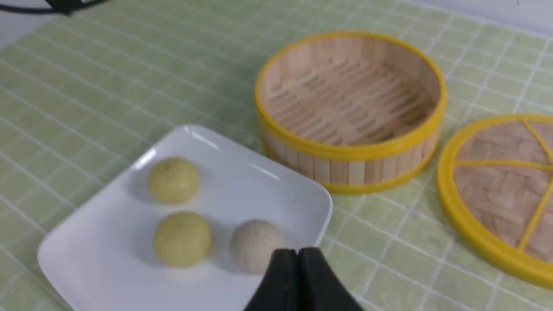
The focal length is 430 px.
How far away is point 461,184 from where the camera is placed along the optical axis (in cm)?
45.3

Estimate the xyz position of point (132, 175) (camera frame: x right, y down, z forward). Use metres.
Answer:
(-0.171, 0.024, 0.511)

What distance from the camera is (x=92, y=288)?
0.420m

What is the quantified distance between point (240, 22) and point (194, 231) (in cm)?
45.8

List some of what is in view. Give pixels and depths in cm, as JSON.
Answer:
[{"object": "plate", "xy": [108, 284], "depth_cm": 42.2}, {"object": "greyish-beige bun", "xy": [255, 244], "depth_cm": 39.8}]

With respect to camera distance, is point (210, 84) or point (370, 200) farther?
point (210, 84)

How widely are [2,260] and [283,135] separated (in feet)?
1.065

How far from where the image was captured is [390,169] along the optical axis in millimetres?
458

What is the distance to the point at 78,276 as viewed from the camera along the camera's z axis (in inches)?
16.94

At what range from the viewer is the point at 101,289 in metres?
0.419

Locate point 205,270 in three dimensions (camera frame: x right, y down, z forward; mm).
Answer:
(-70, 114, 425)

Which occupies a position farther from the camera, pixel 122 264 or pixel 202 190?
pixel 202 190

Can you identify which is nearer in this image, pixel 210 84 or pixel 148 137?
pixel 148 137

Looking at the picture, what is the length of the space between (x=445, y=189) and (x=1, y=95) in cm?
65.1

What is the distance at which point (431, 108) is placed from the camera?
50.8 cm

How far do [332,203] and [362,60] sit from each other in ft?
0.753

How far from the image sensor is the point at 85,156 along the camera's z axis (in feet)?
1.831

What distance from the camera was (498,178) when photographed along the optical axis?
442mm
